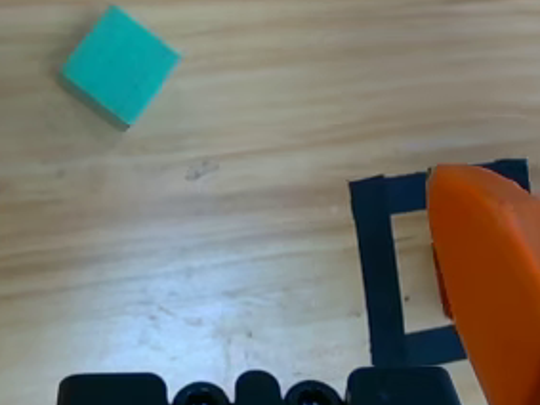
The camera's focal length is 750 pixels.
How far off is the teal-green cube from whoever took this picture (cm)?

33.9 centimetres

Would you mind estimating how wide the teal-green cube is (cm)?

4.3 centimetres

